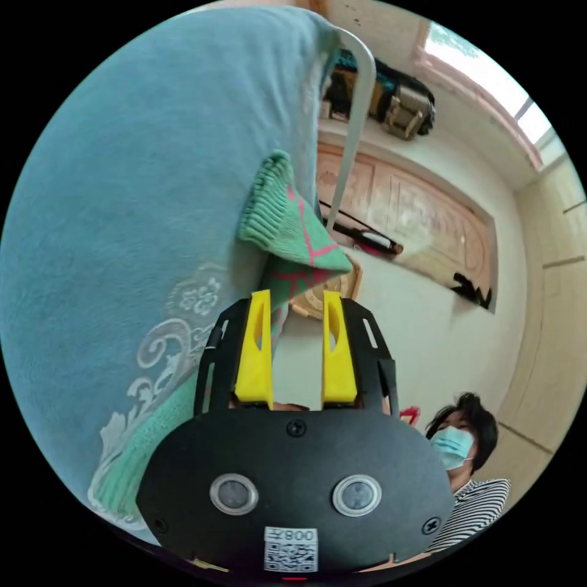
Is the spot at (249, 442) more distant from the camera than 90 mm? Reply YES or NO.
NO
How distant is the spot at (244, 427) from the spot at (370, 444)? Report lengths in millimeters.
approx. 41 mm
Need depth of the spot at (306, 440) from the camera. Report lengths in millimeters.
approx. 43 mm
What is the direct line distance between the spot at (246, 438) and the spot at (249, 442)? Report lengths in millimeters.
approx. 2 mm
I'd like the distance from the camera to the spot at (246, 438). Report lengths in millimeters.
approx. 43 mm
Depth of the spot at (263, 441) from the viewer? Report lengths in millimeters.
approx. 43 mm
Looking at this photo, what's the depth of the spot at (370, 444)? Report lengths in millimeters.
approx. 40 mm
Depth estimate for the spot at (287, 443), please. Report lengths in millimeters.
approx. 42 mm
